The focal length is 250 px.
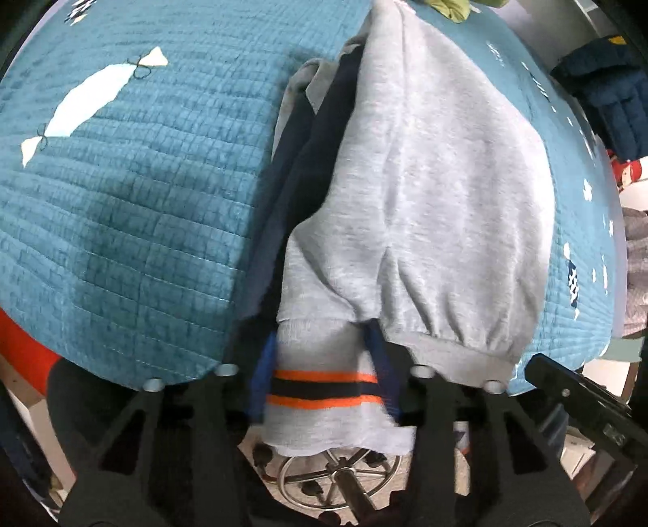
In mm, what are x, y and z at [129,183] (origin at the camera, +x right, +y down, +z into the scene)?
(-132, -51, 123)

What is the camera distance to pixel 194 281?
0.445 feet

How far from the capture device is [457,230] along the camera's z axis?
0.13 meters

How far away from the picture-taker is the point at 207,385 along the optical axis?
0.06 m

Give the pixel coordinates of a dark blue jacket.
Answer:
[608, 93]

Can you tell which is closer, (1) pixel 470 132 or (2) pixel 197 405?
(2) pixel 197 405

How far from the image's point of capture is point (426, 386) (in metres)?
0.07

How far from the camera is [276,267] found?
125mm

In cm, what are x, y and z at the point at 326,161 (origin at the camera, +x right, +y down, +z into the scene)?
(0.1, -5.2, 12.4)

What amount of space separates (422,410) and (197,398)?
67 mm

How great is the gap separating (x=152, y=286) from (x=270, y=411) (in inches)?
4.02

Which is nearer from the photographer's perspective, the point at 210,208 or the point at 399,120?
the point at 399,120

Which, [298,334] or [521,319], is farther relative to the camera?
[521,319]

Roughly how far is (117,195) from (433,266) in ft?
0.69

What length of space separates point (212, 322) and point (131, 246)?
0.07 metres

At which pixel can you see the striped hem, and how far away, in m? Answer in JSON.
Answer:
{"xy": [324, 383], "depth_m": 0.105}

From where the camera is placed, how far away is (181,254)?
13.4 centimetres

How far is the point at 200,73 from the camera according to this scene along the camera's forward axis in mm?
140

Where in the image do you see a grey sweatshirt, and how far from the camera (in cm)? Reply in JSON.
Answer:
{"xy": [438, 194], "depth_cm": 12.9}

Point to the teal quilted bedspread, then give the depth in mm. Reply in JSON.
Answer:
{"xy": [121, 211], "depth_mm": 121}

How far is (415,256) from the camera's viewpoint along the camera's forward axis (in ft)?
0.43
